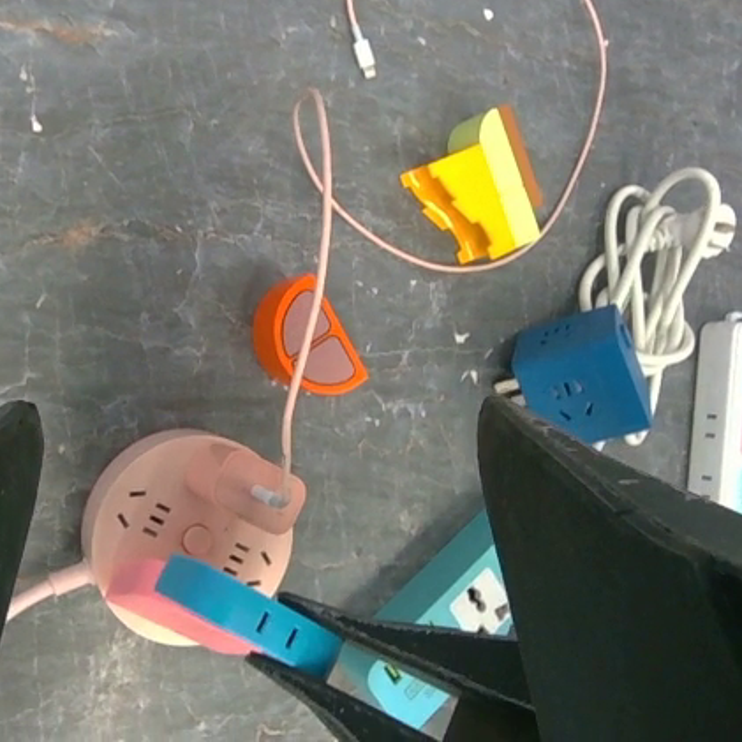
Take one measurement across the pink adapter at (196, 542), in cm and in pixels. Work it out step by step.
Real size: about 10.2 cm
Opposite edges: (92, 490), (278, 583)
Apparent size = sqrt((278 - 92)^2 + (583 - 490)^2) = 208 px
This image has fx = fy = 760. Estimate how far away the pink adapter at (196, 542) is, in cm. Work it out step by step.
Distance = focal length * real size / apparent size = 760 * 10.2 / 208 = 37.3 cm
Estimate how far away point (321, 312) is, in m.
0.389
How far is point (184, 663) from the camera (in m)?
0.390
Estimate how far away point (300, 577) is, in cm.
41.6
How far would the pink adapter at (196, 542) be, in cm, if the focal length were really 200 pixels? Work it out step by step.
Distance = focal length * real size / apparent size = 200 * 10.2 / 208 = 9.8 cm
